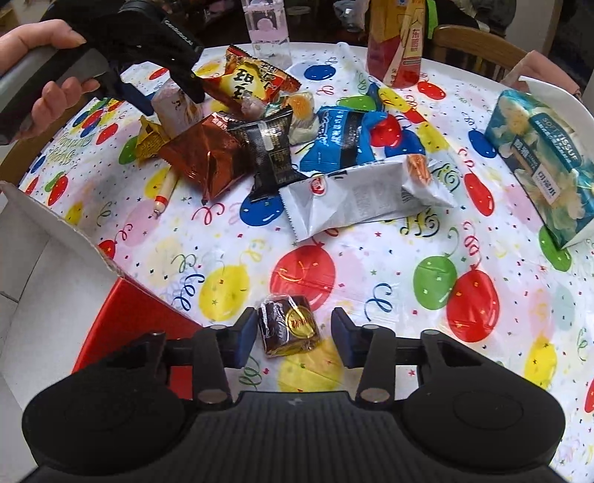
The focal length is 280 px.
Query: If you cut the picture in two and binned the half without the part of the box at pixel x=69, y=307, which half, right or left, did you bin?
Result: right
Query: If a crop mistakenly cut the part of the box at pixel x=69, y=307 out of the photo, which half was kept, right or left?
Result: right
